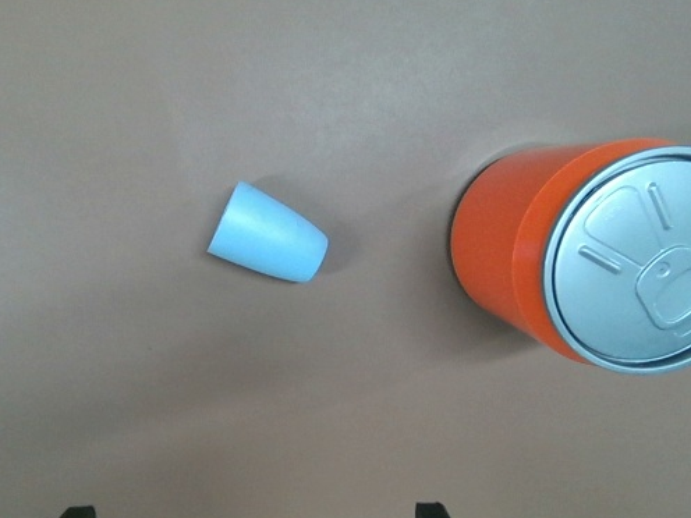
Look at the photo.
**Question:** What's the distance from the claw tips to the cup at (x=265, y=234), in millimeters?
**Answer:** About 376 mm

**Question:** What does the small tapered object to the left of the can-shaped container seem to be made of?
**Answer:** Smooth plastic

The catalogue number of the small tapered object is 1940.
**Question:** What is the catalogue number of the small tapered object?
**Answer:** The catalogue number of the small tapered object is 1940.

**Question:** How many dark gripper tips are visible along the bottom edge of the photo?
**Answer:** There are two dark gripper tips visible along the bottom edge.

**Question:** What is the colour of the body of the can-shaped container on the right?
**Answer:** The body of the can-shaped container is orange.

